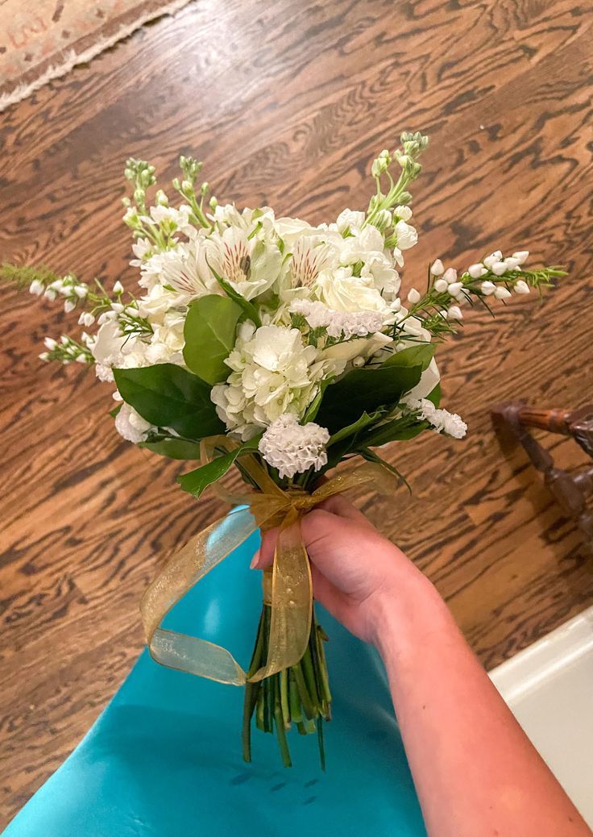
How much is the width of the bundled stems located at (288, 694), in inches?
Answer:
2.4
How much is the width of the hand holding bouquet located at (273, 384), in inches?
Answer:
10.1
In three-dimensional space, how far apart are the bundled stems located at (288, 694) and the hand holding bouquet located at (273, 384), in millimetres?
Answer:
241
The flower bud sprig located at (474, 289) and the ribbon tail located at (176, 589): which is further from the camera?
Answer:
ribbon tail
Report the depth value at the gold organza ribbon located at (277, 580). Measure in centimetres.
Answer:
53.1
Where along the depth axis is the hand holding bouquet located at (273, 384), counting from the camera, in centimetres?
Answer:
44.8
